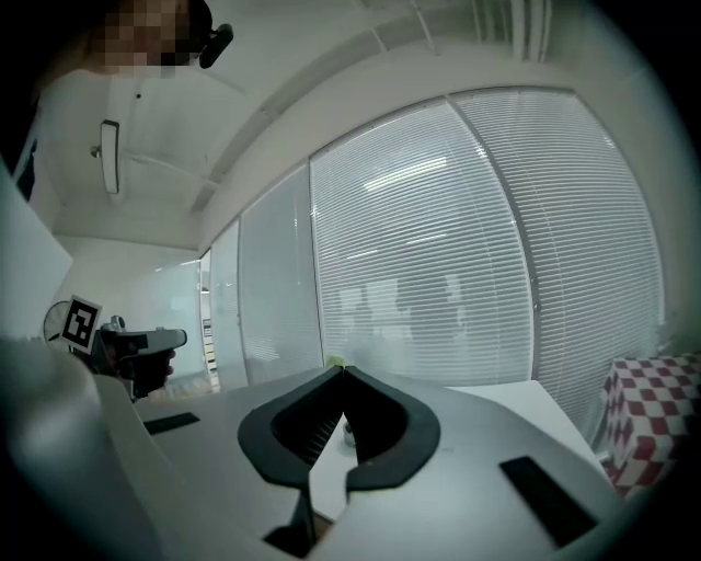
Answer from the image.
Comparing how far the spot at pixel [309, 138] and the spot at pixel [219, 217] are from the camera, the farther is the spot at pixel [219, 217].
The camera's distance to the spot at pixel [245, 202] comes out to 1470 mm.
A straight line from the spot at pixel [287, 208] to the spot at pixel [333, 171] would be 433 mm long.
The distance from the camera to the spot at pixel [285, 162] is 1186 mm.
The spot at pixel [333, 171] is at a depth of 948 mm.
